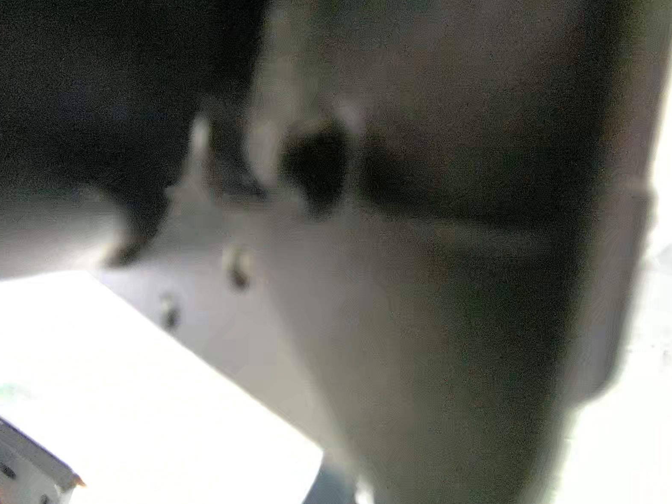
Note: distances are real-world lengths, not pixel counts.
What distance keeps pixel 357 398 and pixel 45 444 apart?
27.2 centimetres

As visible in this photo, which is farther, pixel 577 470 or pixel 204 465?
pixel 204 465

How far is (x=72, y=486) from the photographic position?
21.4 centimetres

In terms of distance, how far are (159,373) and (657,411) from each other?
0.892 feet

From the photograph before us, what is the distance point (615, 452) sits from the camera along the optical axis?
5.09 inches

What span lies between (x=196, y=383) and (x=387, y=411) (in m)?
0.163

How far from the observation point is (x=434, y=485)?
0.195ft

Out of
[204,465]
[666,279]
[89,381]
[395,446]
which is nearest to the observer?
[395,446]

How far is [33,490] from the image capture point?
0.216 metres

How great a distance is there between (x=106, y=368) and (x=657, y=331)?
12.37 inches

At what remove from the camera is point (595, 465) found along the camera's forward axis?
0.132 metres

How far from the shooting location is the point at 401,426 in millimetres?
61

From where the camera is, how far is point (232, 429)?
0.598ft

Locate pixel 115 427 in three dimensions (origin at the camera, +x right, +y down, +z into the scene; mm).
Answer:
(-143, 107, 205)

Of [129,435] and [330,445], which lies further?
[129,435]

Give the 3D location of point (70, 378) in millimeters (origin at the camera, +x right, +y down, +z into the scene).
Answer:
(-178, 79, 213)

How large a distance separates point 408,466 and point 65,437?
26.2cm

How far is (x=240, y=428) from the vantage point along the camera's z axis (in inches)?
7.12

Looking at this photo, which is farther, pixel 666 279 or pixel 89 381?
pixel 89 381

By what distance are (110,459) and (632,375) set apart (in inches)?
12.16

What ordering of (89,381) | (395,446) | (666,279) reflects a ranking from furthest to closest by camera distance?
(89,381), (666,279), (395,446)

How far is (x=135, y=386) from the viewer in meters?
0.200

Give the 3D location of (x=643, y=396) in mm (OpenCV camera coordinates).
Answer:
(147, 65, 126)
